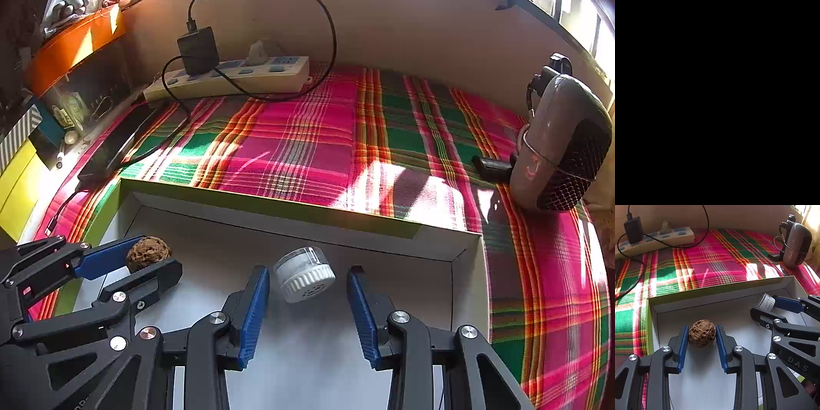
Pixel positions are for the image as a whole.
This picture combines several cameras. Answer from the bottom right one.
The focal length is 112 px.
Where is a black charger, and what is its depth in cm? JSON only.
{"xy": [633, 229], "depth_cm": 19.9}
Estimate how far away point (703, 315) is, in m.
0.143
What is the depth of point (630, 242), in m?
0.221
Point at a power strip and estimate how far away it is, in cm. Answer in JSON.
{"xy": [650, 243], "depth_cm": 22.6}
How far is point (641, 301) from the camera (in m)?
0.154
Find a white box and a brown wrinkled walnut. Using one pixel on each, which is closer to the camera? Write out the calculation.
White box: at (720, 292), depth ≈ 13.8 cm
Brown wrinkled walnut: at (702, 333), depth ≈ 10.2 cm
Comparison: 10.2 < 13.8
Closer: brown wrinkled walnut
